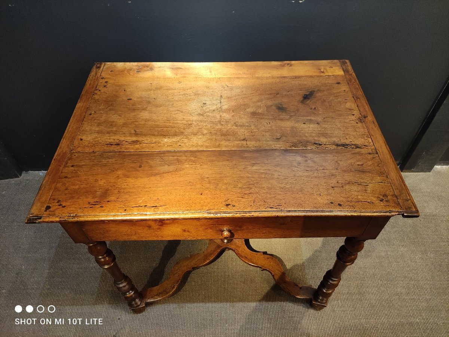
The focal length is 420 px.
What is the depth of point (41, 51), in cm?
148.2
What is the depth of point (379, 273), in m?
1.571
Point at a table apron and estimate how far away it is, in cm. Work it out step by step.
Pixel: (225, 222)
Opposite edges: (65, 229), (384, 224)
Size in pixels = √((384 − 65)² + (229 − 224)²) = 319 px
Actual size ≈ 83.2 cm
Distance = focal length × actual size / size in pixels = 420 × 83.2 / 319 = 109.5 cm
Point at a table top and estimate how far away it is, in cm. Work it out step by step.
Pixel: (220, 146)
Opposite edges: (58, 149), (384, 141)
Size in pixels = √((384 − 58)² + (149 − 141)²) = 326 px
Actual size ≈ 89.2 cm
Distance = focal length × actual size / size in pixels = 420 × 89.2 / 326 = 114.9 cm
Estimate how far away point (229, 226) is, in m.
1.089
